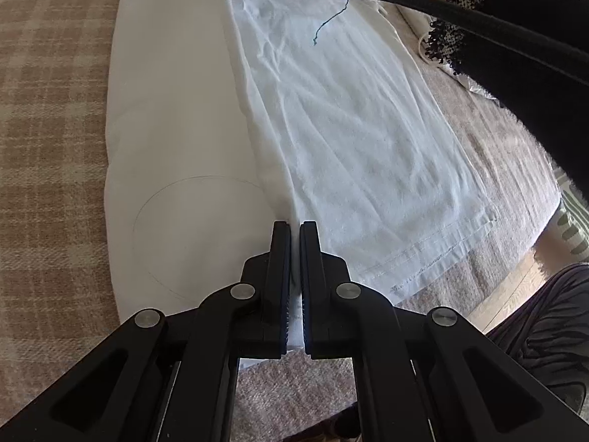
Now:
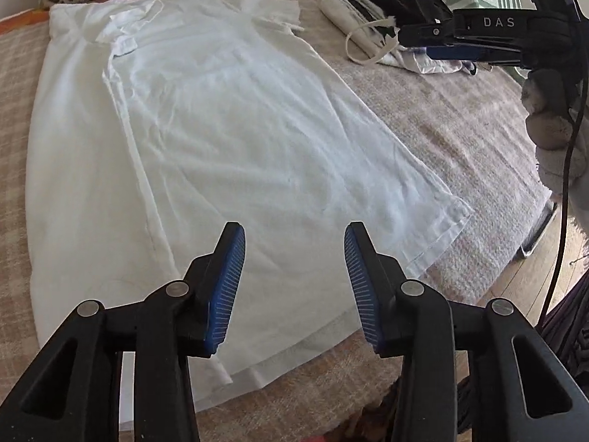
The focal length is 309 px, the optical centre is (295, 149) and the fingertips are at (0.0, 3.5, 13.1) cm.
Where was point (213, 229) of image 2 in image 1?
[326, 162]
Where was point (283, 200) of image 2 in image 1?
[381, 156]
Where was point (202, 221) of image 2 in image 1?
[315, 151]
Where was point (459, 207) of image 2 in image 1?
[493, 209]
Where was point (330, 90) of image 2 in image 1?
[408, 75]
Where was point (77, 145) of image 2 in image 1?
[179, 33]
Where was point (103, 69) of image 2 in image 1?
out of view
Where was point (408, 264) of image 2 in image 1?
[461, 242]
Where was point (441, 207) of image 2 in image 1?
[482, 204]
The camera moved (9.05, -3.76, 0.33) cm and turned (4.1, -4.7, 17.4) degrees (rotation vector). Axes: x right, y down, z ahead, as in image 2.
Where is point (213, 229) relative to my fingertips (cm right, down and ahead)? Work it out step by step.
Same point in image 1: (326, 162)
Lens distortion: small
With the camera's turn undone = (326, 162) rotated by (-4.1, 4.7, -17.4) degrees = (358, 170)
Shift in x = 358 - 213 = 145 px
Pixels from centre = 358 - 295 = 63 px
Depth = (focal length * move right - pixels from centre * move ahead) / shift = (309 * 9.05 - 63 * 0.33) / 145 = (2796.45 - 20.79) / 145 = 2775.66 / 145 = 19.1 cm
Right of the camera ~ -5.4 cm
Down from the camera ~ 5.2 cm
Offset = (right, down, depth) - fingertips = (-5.4, 5.2, 19.1) - (0.0, 3.5, 13.1) = (-5.4, 1.7, 6.0) cm
If I closed now, would that point be between the fingertips? no
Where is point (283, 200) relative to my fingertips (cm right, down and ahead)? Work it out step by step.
Same point in image 1: (381, 156)
Lens distortion: small
With the camera's turn undone = (381, 156) rotated by (-4.1, 4.7, -17.4) degrees = (410, 148)
Shift in x = 410 - 283 = 127 px
Pixels from centre = 410 - 295 = 115 px
Depth = (focal length * move right - pixels from centre * move ahead) / shift = (309 * 9.05 - 115 * 0.33) / 127 = (2796.45 - 37.95) / 127 = 2758.5 / 127 = 21.7 cm
Right of the camera = (x - centre x) * depth / focal length = (283 - 295) * 21.7 / 309 = -0.8 cm
Down from the camera = (y - centre y) * depth / focal length = (200 - 149) * 21.7 / 309 = 3.6 cm
Offset = (right, down, depth) - fingertips = (-0.8, 3.6, 21.7) - (0.0, 3.5, 13.1) = (-0.8, 0.1, 8.6) cm
If I closed now, would that point be between the fingertips? no
